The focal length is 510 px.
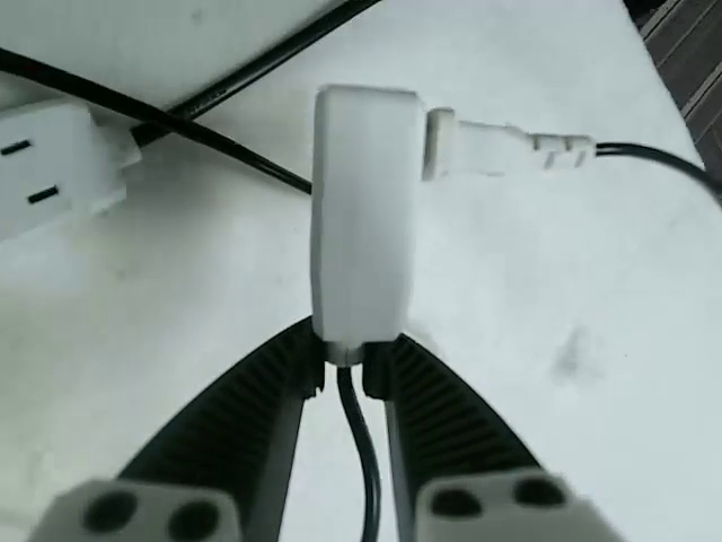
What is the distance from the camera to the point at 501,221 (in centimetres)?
21.1

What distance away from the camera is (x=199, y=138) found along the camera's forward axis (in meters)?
0.153

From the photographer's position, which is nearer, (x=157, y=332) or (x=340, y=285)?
(x=340, y=285)

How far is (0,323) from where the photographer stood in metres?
0.139

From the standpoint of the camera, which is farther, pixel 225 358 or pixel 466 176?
pixel 466 176

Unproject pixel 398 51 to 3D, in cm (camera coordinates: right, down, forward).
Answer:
(0.9, -8.0, 18.5)

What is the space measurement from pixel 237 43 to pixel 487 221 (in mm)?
113

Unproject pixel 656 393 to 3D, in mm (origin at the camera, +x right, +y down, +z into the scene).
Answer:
(145, 63, 262)

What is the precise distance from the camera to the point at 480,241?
0.678 ft

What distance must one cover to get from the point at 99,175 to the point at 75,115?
0.64 inches

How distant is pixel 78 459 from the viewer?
0.150 m

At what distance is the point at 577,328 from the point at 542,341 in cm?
2.1

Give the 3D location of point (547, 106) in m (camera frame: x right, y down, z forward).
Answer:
(0.074, -0.070, 0.216)

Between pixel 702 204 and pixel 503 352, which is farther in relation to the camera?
pixel 702 204

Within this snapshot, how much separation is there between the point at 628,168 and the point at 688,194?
46mm

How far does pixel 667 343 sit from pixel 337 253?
0.224m

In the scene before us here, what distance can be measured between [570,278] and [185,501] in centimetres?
19.7

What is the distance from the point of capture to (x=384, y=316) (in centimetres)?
11.6

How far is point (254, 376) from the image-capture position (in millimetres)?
109

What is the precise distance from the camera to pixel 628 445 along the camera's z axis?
25.7 cm

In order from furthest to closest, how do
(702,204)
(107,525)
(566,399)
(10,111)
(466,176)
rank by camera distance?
(702,204) > (566,399) > (466,176) > (10,111) > (107,525)

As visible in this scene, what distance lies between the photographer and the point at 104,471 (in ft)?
0.502

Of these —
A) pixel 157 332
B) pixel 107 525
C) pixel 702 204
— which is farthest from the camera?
pixel 702 204
